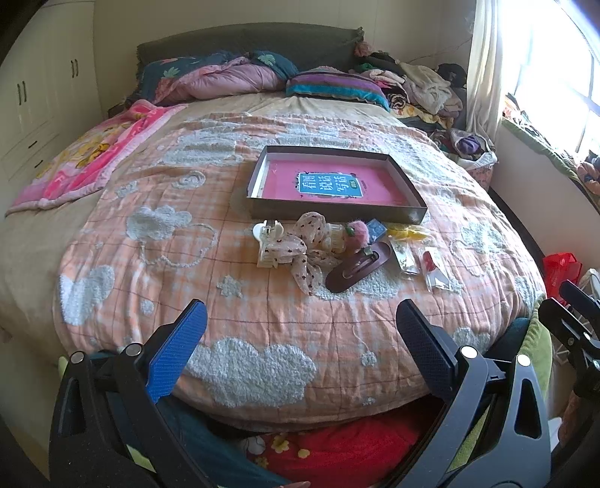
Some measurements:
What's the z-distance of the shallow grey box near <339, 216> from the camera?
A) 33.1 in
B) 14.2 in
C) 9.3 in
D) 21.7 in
B) 14.2 in
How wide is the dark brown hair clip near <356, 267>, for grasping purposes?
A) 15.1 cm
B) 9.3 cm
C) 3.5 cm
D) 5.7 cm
C) 3.5 cm
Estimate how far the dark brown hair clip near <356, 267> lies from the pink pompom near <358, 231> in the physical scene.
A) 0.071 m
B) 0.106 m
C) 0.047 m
C) 0.047 m
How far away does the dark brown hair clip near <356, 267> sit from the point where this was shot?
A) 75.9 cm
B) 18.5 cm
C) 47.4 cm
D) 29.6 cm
D) 29.6 cm
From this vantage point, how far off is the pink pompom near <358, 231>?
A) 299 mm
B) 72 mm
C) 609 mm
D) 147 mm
A) 299 mm
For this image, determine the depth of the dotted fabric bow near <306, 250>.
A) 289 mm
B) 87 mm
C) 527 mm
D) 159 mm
A) 289 mm
